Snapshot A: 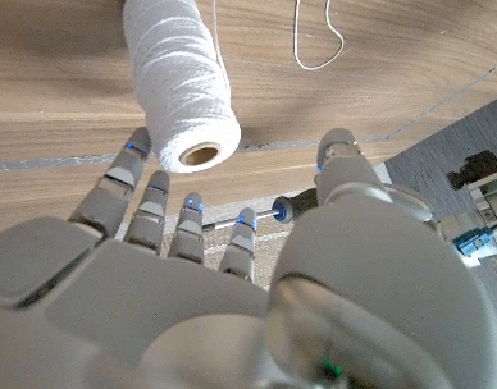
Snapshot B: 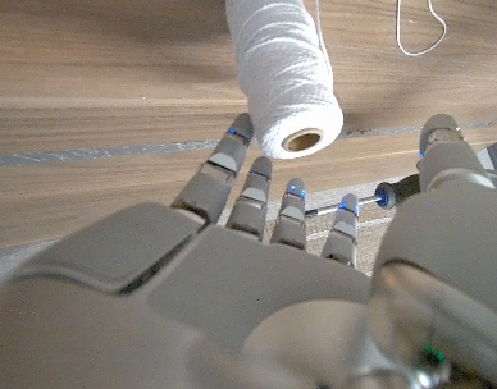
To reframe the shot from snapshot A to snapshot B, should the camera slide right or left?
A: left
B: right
A
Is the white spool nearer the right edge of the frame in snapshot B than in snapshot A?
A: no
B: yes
B
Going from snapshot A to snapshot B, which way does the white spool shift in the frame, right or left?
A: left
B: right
B
